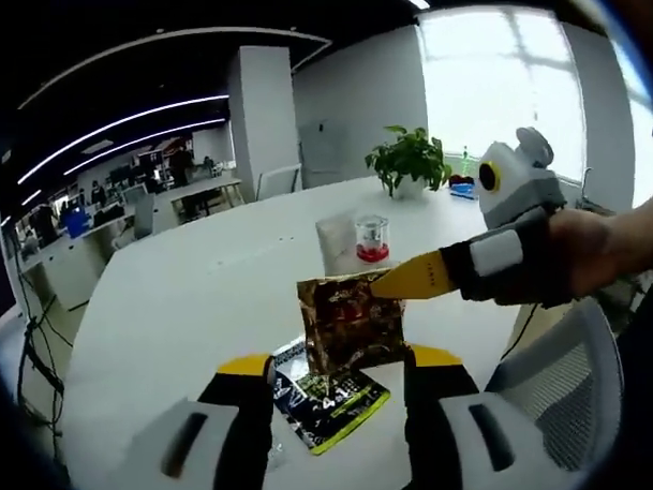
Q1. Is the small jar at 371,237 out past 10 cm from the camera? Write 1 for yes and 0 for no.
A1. 1

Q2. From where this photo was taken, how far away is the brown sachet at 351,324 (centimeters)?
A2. 13.6 cm.

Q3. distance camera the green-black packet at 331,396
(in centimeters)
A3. 22.8 cm.

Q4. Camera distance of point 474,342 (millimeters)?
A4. 268 mm.

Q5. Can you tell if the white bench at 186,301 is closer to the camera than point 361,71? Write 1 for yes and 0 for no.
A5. 1

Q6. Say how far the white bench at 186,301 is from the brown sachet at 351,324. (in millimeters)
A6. 430 mm.

